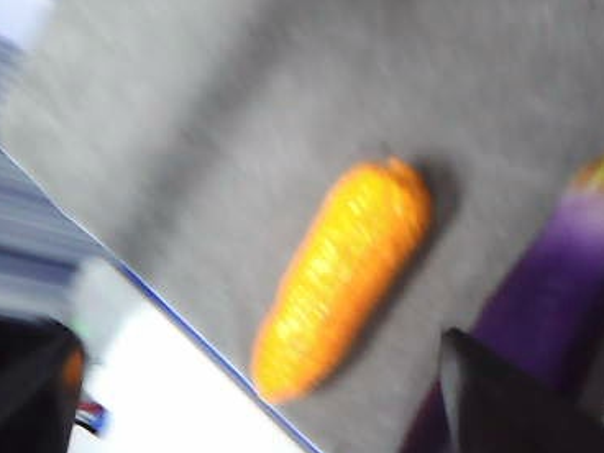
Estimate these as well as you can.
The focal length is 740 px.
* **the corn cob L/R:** right
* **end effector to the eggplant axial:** 139 mm
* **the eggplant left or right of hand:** right
